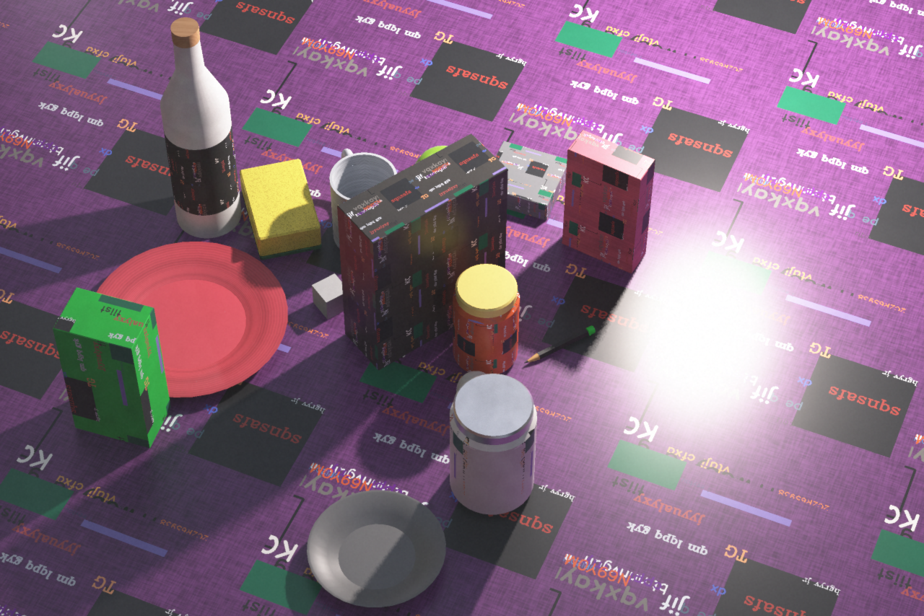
Q1. teleop here, will the box seen at x=112, y=366 fit between the pads at 0.2 m open? Answer yes or no.
A1. Yes.

Q2. Would the plate seen at x=376, y=548 go between two walls 0.07 m apart? Answer yes or no.
A2. No.

